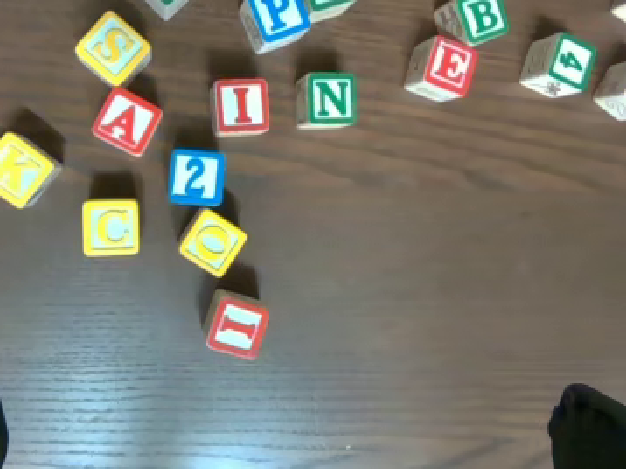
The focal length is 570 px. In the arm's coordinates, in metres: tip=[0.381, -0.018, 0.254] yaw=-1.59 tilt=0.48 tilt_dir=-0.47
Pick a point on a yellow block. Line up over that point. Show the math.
Yellow block: at (212, 242)
Where the gripper would land: (177, 259)
Offset right in the image ~ 0.018 m
Offset up in the image ~ 0.013 m
Image right, in the arm's axes = (cos(yaw), sin(yaw)) = (cos(-1.59), sin(-1.59)) = (-0.019, -1.000)
Image up, in the arm's axes = (-sin(yaw), cos(yaw)) = (1.000, -0.019)
Move = offset right * image right + offset up * image up = 0.018 * (-0.019, -1.000) + 0.013 * (1.000, -0.019) = (0.013, -0.018) m
Goal = tip + move = (0.381, -0.018) + (0.013, -0.018) = (0.394, -0.036) m
Length of the move = sqrt(0.013**2 + (-0.018)**2) = 0.022 m
Lined up to begin with (within 0.02 m)? 0.022 >= 0.02, so no
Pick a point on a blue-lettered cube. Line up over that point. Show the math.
Blue-lettered cube: at (271, 13)
Where the gripper would land: (177, 259)
Offset right in the image ~ 0.050 m
Offset up in the image ~ 0.143 m
Image right, in the arm's axes = (cos(yaw), sin(yaw)) = (cos(-1.59), sin(-1.59)) = (-0.019, -1.000)
Image up, in the arm's axes = (-sin(yaw), cos(yaw)) = (1.000, -0.019)
Move = offset right * image right + offset up * image up = 0.050 * (-0.019, -1.000) + 0.143 * (1.000, -0.019) = (0.142, -0.053) m
Goal = tip + move = (0.381, -0.018) + (0.142, -0.053) = (0.523, -0.071) m
Length of the move = sqrt(0.142**2 + (-0.053)**2) = 0.152 m
Lined up to begin with (within 0.02 m)? 0.152 >= 0.02, so no
